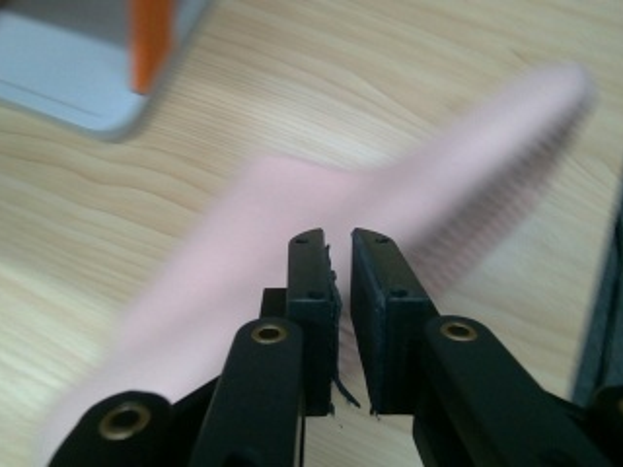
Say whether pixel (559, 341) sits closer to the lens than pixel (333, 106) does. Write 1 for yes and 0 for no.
1
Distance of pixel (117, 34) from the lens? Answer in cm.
It's about 26.6 cm away.
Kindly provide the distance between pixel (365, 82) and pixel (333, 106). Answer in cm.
Straight line: 2.6 cm.
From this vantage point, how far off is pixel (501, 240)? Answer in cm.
I'd estimate 23.4 cm.
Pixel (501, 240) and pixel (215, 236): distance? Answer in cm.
Around 15.8 cm.
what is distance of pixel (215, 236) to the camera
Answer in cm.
That's 23.5 cm.
